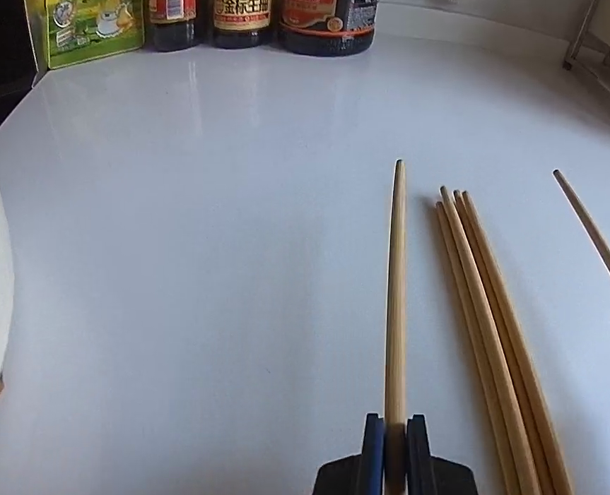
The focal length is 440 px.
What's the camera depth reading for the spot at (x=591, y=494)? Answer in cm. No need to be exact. The depth is 13cm.
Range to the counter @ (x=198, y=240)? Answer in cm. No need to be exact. It's 23cm away.
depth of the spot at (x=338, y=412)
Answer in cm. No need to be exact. It's roughly 16cm from the lens.
